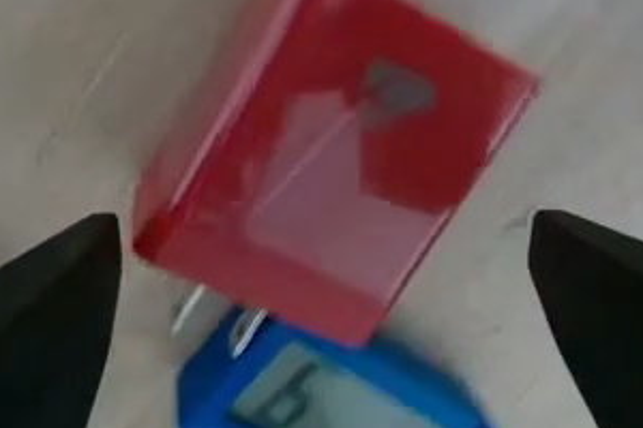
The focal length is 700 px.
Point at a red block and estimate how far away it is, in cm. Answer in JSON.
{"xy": [326, 150], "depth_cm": 10.2}
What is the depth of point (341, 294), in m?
0.110
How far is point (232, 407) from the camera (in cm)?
14.0
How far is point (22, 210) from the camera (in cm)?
13.4
